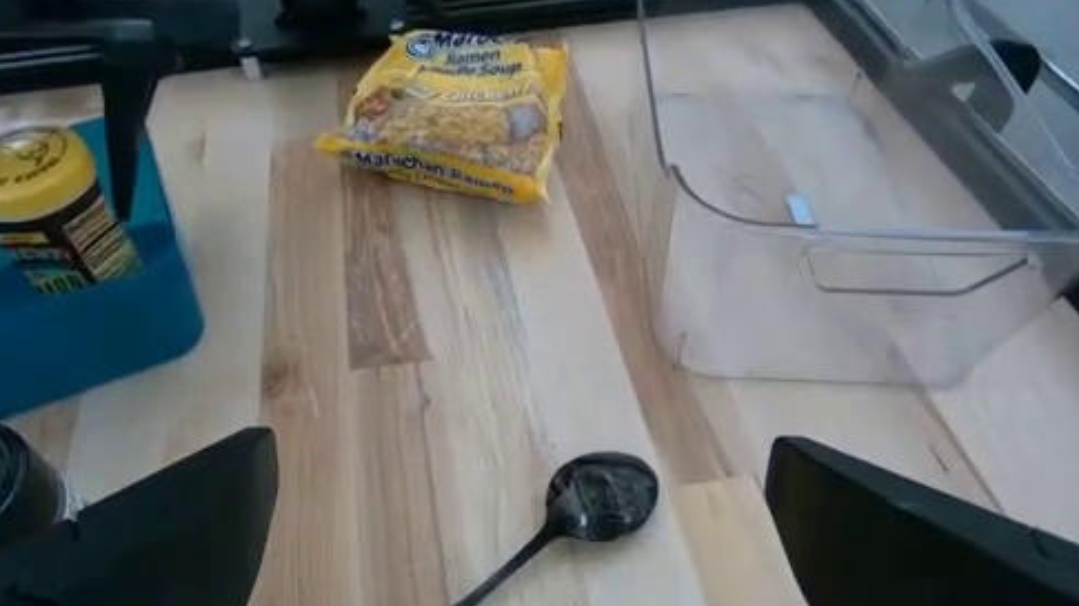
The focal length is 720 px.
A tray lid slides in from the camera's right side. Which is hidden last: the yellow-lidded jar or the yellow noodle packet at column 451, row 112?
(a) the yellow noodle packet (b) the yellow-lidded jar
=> b
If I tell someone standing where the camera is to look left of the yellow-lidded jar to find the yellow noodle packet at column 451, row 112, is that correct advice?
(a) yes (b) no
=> b
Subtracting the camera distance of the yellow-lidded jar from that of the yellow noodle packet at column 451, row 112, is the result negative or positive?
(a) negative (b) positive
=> b
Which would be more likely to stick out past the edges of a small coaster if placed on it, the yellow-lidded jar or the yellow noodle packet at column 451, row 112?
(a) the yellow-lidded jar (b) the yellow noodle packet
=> b
